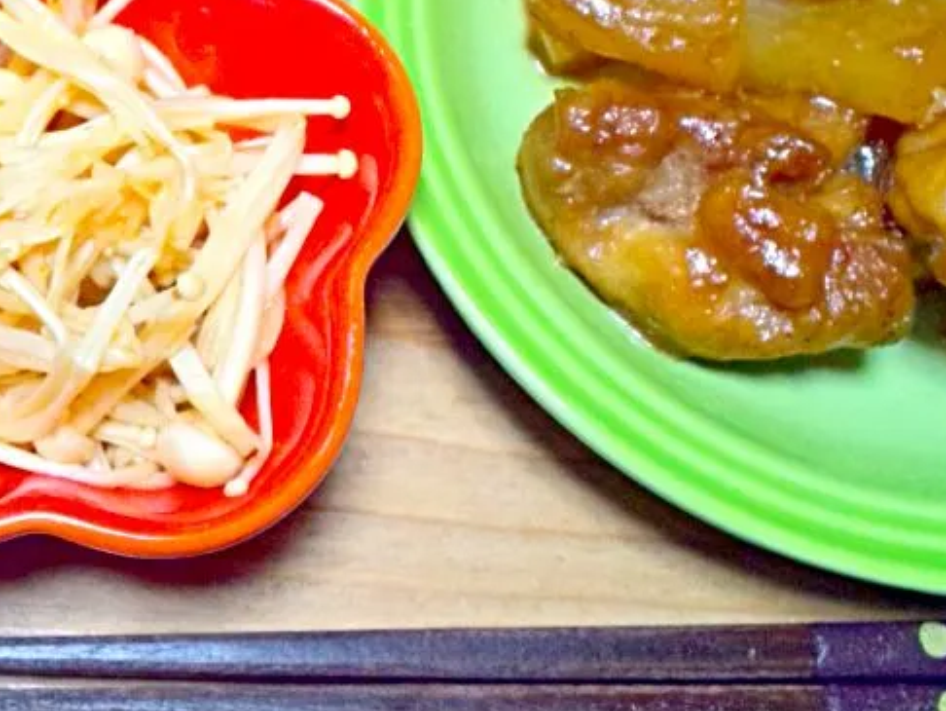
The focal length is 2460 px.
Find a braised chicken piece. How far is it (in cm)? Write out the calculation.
Position in the image: (721, 219)
Endpoints: (526, 137), (911, 300)
Size in the image = √((911 - 526)² + (300 - 137)²) = 418 px
Actual size ≈ 6.0 cm
Depth = focal length × actual size / size in the image = 2460 × 6.0 / 418 = 35.3 cm
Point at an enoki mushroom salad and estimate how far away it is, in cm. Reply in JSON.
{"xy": [45, 244], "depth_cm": 33.2}
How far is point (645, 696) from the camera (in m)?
0.334
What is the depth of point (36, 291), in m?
0.330
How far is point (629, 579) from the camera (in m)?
0.348
